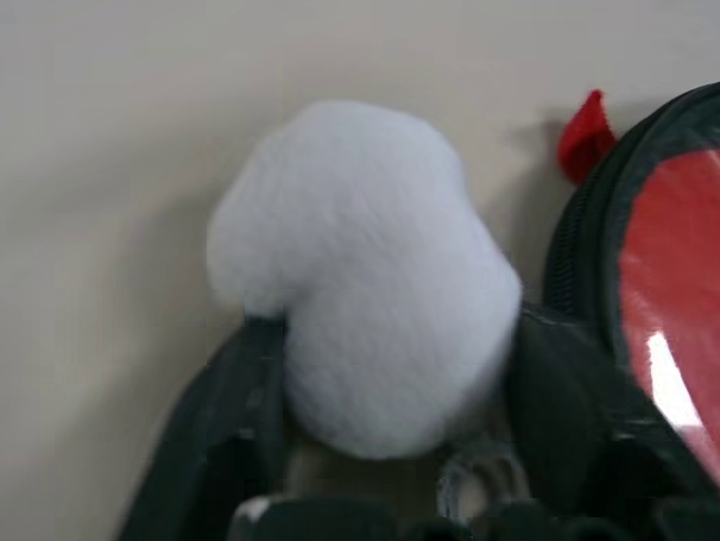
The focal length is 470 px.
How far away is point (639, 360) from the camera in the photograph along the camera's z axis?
0.108 metres

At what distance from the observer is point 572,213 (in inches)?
4.55

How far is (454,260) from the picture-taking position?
7.9 centimetres

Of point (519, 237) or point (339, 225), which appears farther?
point (519, 237)

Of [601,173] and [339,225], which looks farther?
[601,173]

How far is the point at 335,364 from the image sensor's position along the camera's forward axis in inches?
2.99

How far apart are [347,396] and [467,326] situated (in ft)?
0.074

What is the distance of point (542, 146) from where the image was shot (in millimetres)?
148

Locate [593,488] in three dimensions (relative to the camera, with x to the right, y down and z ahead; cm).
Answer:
(3.3, 3.1, 6.6)

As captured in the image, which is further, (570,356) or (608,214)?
(608,214)

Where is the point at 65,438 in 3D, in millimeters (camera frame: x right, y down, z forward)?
(-57, 32, 89)

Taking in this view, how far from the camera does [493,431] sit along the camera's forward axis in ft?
0.294

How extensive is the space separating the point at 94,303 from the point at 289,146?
0.183 ft

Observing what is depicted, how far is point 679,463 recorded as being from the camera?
0.198ft

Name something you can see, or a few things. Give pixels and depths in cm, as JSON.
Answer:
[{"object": "white fluffy ball", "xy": [360, 281], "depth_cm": 7.7}]

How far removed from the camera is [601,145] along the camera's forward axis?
0.445ft

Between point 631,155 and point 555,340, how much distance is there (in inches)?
2.49

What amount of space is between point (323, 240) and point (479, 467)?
0.172ft
